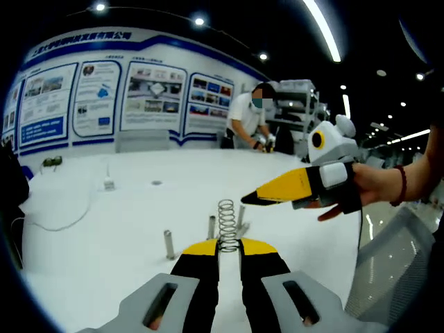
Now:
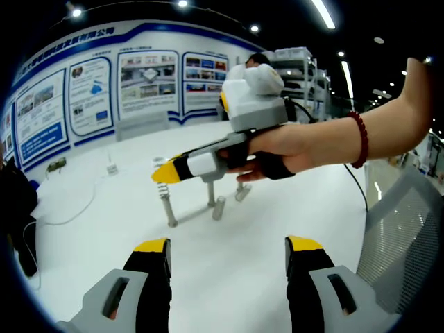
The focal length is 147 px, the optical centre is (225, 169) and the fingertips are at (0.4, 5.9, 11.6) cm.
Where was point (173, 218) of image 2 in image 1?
[172, 252]
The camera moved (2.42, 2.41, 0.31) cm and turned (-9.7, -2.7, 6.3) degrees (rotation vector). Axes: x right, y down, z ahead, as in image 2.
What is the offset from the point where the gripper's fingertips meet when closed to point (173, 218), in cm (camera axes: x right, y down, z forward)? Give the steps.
Same point in image 1: (172, 252)
Lens distortion: too large to triangulate
Estimated depth: about 21.8 cm
Right of the camera: about -8.3 cm
Down from the camera: about 7.9 cm
Offset = (right, down, depth) - fingertips = (-8.3, 7.9, 21.8) - (0.4, 5.9, 11.6) = (-8.7, 2.0, 10.2) cm
Would the fingertips close on that exact spot? no
